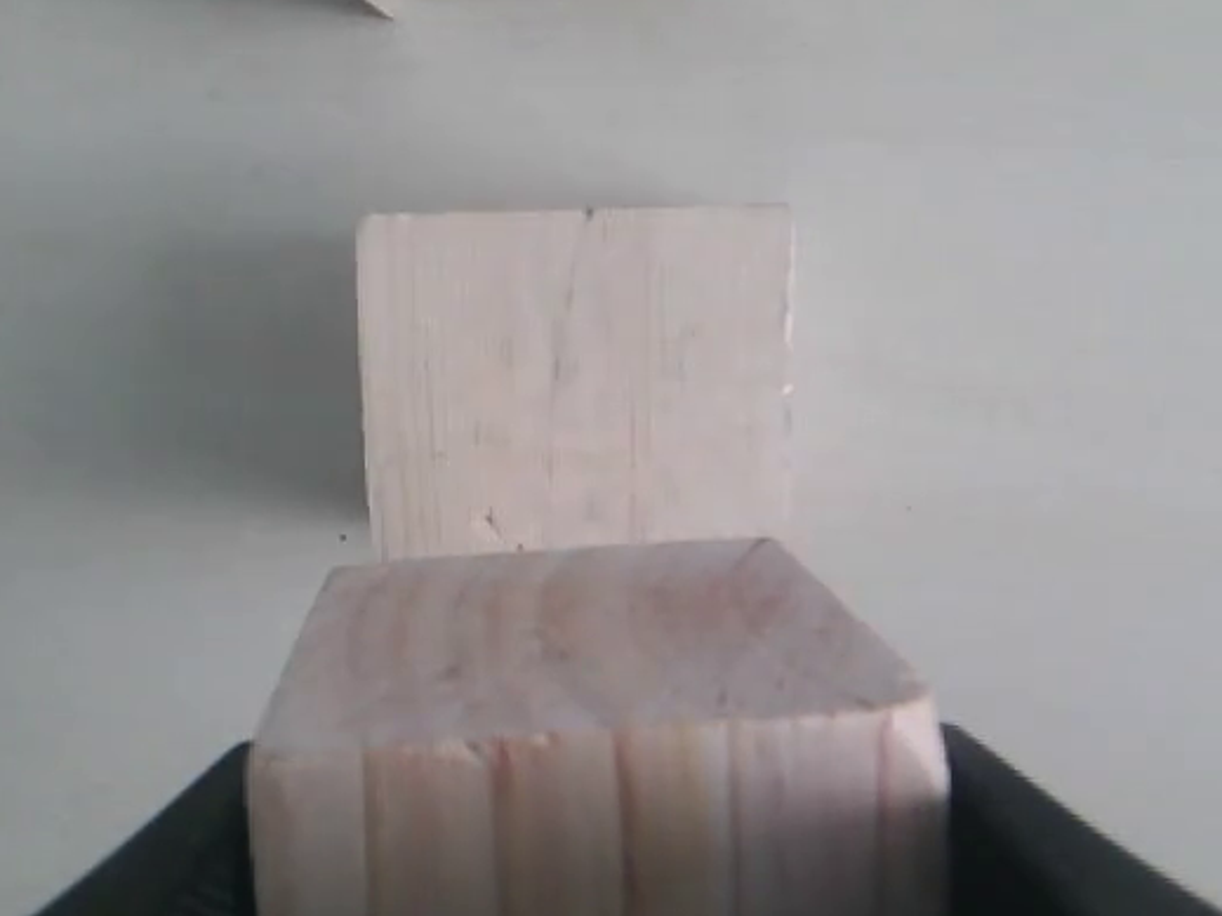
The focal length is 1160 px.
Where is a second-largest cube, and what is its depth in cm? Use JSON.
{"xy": [601, 851], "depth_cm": 9.5}
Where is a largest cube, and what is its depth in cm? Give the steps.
Location: (578, 375)
Edge pixels: (364, 387), (790, 373)
Size in the image = sqrt((790 - 364)**2 + (387 - 373)**2) = 426 px
Actual size ~ 7.8 cm
Depth = focal length * actual size / size in the image = 1160 * 7.8 / 426 = 21.2 cm
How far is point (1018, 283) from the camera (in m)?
0.278
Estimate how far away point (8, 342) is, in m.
0.305
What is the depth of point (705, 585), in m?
0.134
